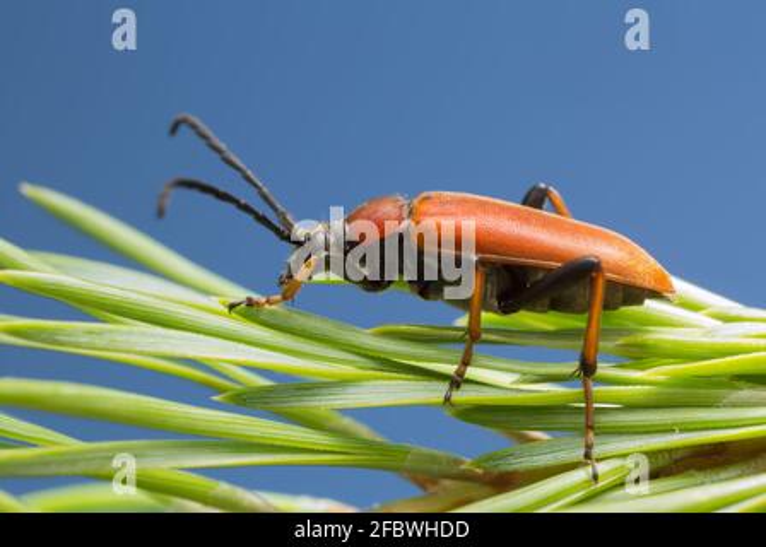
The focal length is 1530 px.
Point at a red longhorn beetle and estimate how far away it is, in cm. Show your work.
Position in the image: (501, 258)
Endpoints: (173, 182), (671, 294)
Apparent span = sqrt((671 - 173)^2 + (294 - 182)^2) = 510 px
Physical span: about 2.2 cm
Depth = focal length * physical span / apparent span = 1530 * 2.2 / 510 = 6.6 cm
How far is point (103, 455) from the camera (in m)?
0.050
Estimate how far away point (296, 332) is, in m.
0.055
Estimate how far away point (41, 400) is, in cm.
4.8
